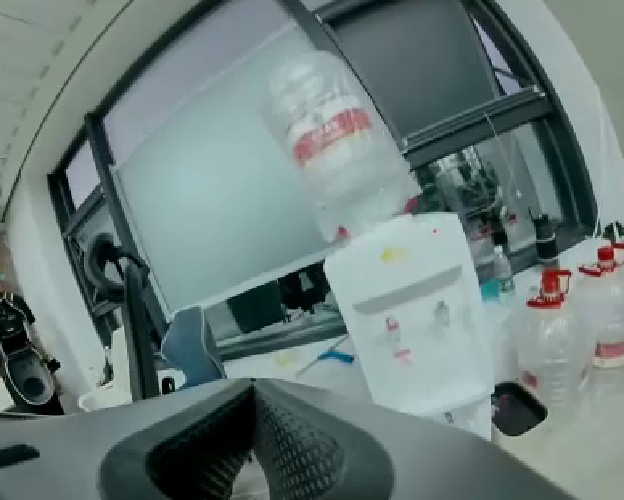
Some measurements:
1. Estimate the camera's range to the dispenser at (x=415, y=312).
20.4 inches
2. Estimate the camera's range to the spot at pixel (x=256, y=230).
52.8 inches
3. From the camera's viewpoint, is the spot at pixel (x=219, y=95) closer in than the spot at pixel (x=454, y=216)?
no
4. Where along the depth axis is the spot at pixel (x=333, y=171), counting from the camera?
21.1 inches
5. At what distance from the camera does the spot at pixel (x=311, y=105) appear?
20.3 inches
